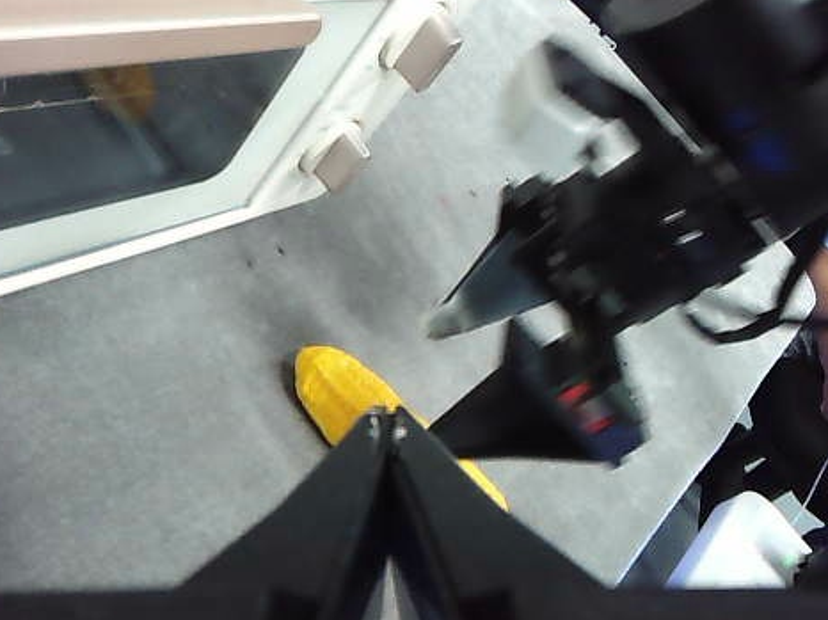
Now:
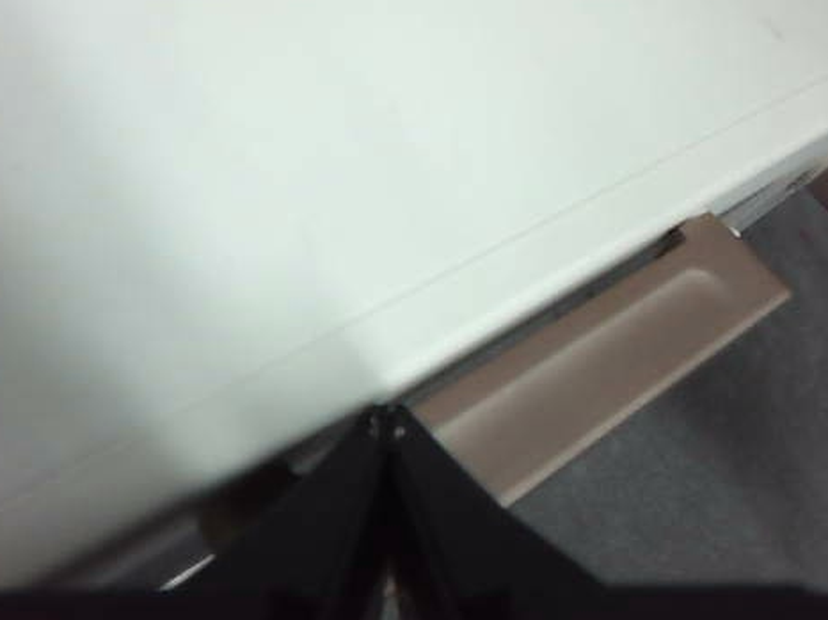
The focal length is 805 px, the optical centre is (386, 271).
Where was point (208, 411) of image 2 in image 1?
out of view
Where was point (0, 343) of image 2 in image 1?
out of view
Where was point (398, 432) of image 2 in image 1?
on the gripper
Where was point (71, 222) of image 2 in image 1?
out of view
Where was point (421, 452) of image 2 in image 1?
on the gripper
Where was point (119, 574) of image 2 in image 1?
out of view
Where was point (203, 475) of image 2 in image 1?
out of view
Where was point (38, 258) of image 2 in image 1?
out of view
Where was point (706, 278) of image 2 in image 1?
out of view
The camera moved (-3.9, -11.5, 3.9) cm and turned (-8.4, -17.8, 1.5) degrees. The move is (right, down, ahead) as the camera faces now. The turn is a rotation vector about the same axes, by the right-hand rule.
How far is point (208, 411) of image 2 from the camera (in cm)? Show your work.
Same point in image 1: out of view, so can't triangulate
Depth ≈ 12.7 cm
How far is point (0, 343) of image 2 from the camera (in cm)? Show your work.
Same point in image 1: out of view, so can't triangulate
Depth ≈ 12.4 cm
